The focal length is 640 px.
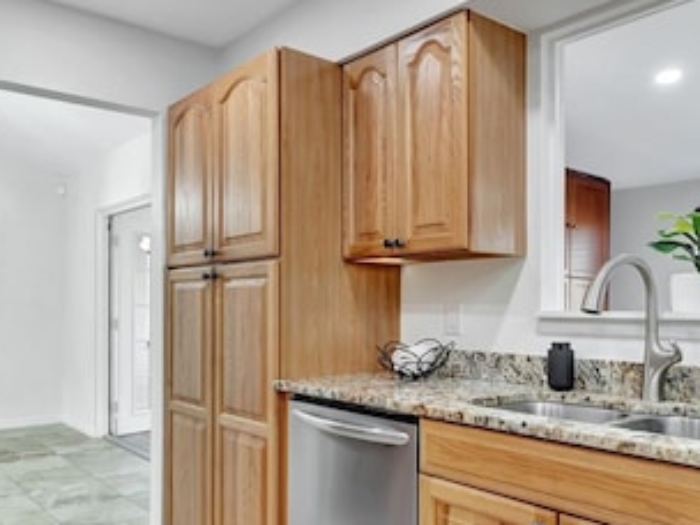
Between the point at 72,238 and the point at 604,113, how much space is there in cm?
511

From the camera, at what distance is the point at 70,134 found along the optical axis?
17.5ft

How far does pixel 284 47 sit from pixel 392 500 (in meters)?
1.87

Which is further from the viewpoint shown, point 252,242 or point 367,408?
point 252,242

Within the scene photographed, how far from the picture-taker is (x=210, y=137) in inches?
110

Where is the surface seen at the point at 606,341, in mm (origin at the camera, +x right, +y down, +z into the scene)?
(838, 268, 2126)

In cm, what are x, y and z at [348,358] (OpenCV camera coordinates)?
(-1, 40, 259)

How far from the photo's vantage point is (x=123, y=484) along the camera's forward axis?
4.18 metres

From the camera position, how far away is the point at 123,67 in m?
3.09

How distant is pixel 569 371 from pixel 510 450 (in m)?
0.61

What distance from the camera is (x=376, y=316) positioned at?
2.72m

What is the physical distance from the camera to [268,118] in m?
2.47

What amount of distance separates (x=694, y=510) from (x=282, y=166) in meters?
1.72

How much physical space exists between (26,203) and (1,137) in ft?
2.26

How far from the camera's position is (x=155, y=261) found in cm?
315

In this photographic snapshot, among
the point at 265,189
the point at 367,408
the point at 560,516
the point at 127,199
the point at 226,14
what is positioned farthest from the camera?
the point at 127,199

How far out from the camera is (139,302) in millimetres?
5838

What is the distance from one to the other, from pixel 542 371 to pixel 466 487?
700mm

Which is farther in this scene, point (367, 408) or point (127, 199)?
point (127, 199)

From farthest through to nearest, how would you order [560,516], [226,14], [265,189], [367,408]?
[226,14] → [265,189] → [367,408] → [560,516]

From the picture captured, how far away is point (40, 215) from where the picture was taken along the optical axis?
6225 mm

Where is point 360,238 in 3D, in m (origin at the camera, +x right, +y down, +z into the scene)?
(0.04, -0.09, 2.54)

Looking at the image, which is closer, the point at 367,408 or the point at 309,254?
the point at 367,408
